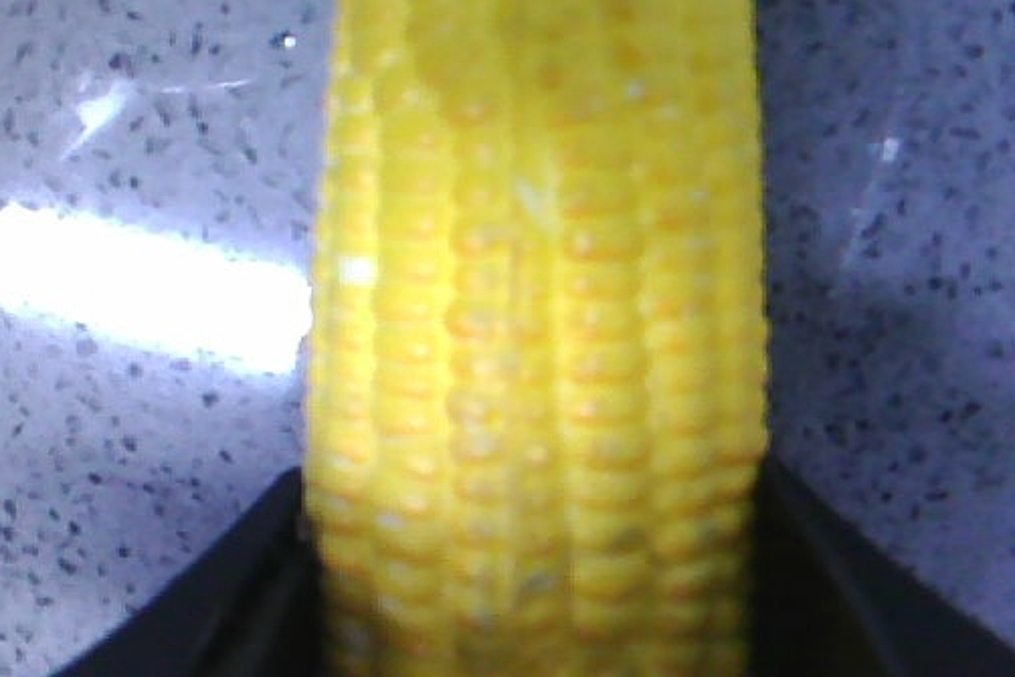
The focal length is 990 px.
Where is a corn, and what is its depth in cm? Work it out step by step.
Location: (540, 338)
Edges: (314, 288), (761, 288)
Apparent span = 761 − 314 = 447 px
Physical span ≈ 4.1 cm
Depth = focal length × physical span / apparent span = 990 × 4.1 / 447 = 9.1 cm
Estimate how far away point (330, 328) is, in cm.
8.9
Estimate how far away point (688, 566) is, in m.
0.088
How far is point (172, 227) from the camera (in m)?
0.129
